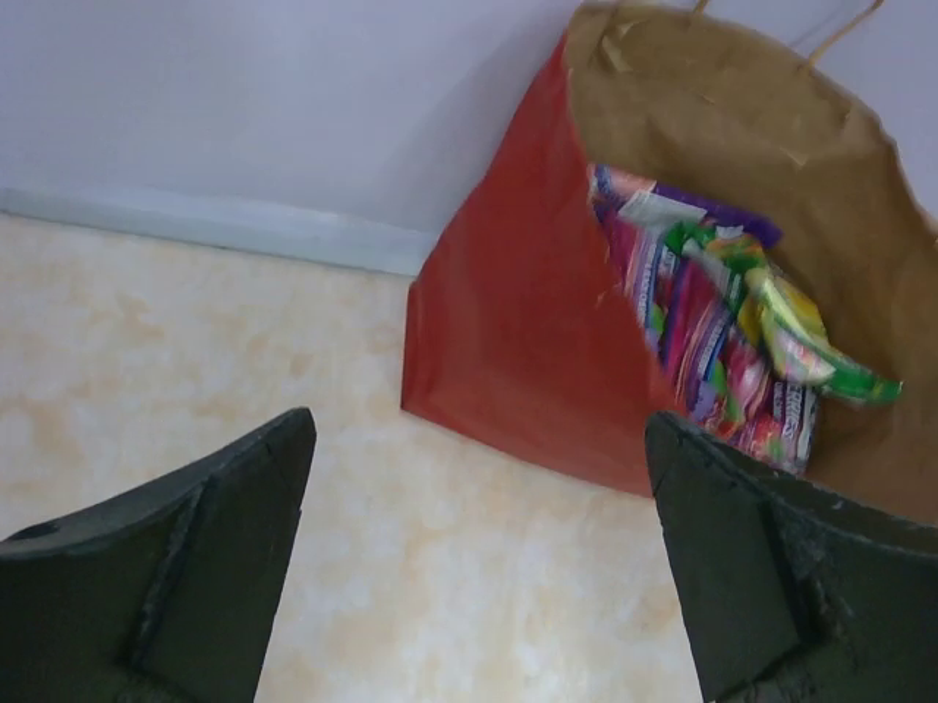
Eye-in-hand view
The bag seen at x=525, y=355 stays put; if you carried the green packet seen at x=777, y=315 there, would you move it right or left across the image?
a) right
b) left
b)
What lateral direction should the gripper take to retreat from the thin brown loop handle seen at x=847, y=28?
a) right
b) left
b)
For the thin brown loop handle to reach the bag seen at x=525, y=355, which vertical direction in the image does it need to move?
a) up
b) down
b)
